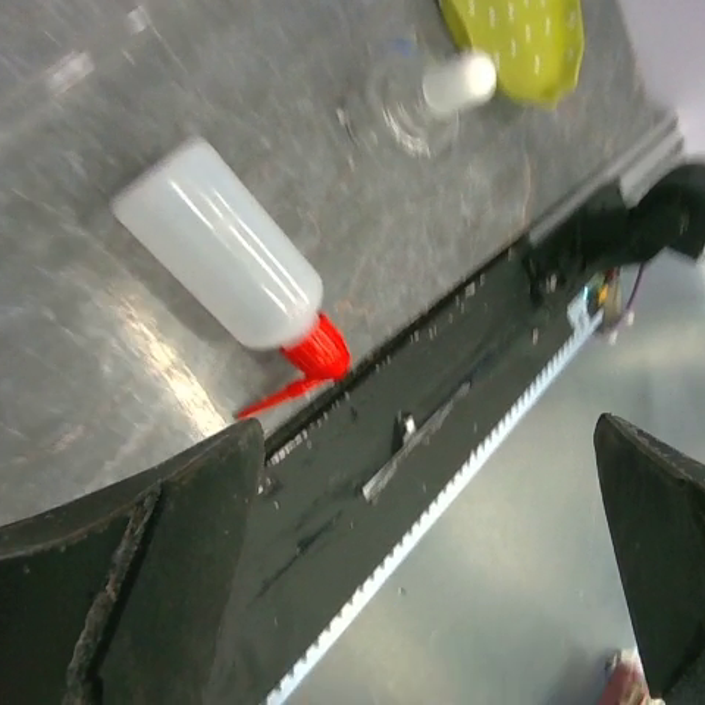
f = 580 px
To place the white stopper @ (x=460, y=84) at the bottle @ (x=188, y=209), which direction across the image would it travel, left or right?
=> Left.
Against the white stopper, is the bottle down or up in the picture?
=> Down.
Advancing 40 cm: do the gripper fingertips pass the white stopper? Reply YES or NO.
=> YES.
